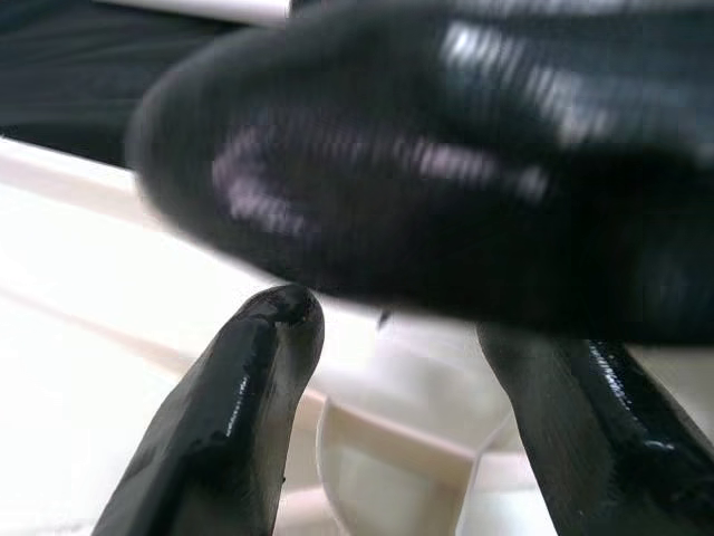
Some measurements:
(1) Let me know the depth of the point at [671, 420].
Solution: about 2 inches
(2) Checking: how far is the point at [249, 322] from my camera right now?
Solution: about 3 inches
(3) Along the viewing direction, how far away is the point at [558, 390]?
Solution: about 3 inches
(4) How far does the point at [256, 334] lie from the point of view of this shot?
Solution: about 3 inches
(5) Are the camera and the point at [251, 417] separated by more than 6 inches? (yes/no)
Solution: no
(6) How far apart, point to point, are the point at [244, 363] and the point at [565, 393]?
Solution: about 2 inches
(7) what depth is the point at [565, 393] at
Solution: about 3 inches
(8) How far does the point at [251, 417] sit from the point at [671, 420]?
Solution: about 2 inches
